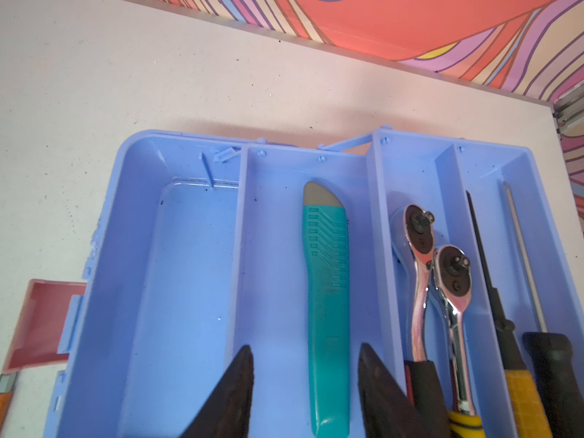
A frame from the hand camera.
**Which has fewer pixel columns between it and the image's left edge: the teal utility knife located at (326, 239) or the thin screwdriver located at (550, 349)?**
the teal utility knife

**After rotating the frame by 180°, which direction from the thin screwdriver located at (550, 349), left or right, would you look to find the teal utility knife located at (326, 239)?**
right

